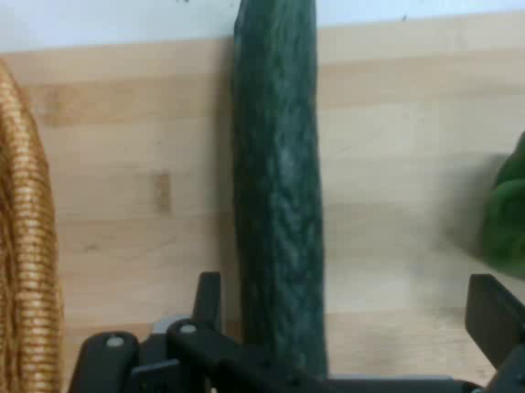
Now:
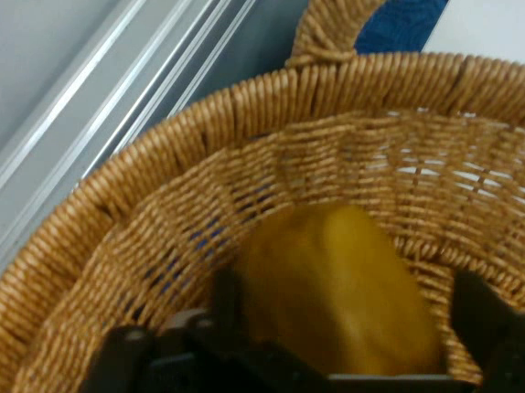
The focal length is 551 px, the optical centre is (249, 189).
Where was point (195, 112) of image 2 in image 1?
out of view
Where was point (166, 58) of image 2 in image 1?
out of view
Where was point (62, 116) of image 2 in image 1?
out of view
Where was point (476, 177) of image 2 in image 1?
out of view
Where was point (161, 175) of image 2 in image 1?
out of view
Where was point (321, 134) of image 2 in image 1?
out of view
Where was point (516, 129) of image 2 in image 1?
out of view
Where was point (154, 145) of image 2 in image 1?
out of view
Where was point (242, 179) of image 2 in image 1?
out of view
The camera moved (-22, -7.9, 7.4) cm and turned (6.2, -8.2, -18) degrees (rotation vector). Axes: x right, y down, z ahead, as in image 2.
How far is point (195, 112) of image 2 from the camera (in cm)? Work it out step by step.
In image 1: out of view, so can't triangulate
Depth by eye ≈ 18.1 cm
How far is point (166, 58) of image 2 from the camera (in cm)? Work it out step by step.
In image 1: out of view, so can't triangulate
Depth by eye ≈ 36.9 cm
